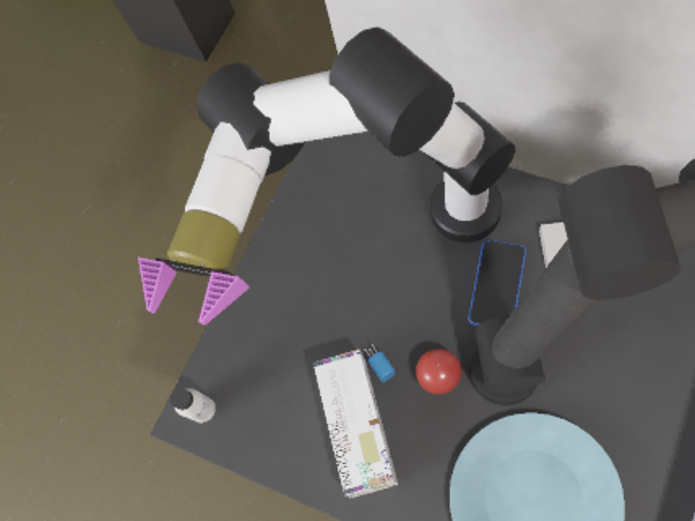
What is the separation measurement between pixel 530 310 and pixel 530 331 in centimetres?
3.7

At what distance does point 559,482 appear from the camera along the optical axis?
2.919ft

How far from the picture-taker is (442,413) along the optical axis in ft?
3.154

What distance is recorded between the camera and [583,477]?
88.4 cm

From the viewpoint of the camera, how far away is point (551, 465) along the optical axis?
901mm

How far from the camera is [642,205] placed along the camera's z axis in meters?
0.512

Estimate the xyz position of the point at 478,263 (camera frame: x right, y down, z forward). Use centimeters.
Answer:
(21.9, 0.6, 105.0)

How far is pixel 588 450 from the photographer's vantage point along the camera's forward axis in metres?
0.888

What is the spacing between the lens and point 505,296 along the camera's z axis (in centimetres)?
101.1

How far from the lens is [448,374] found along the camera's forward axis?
0.925 meters

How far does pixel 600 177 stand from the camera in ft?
1.729

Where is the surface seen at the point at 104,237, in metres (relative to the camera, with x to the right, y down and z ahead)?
(-0.698, -0.061, 1.927)

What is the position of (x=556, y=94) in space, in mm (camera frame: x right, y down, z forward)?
(356, -279, 1081)

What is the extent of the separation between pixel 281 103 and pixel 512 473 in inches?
23.81
